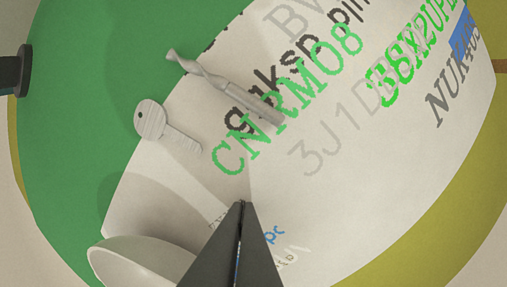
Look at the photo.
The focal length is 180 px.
lateral move to align with the bowl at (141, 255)	0.06 m left
the drill bit gripper-relative location	0.01 m left, 0.07 m up, 0.00 m back
tool tip to the key	0.07 m
the point at (94, 118) left-right relation to gripper	left
